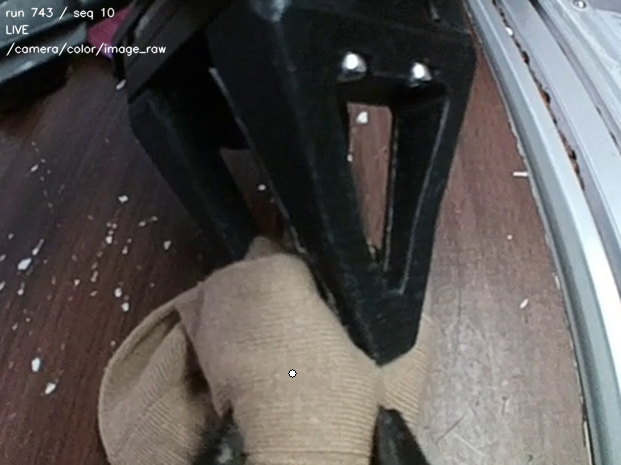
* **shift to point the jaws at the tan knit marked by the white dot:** Left: 0.003 metres / up: 0.021 metres.
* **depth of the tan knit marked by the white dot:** 0.083 metres.
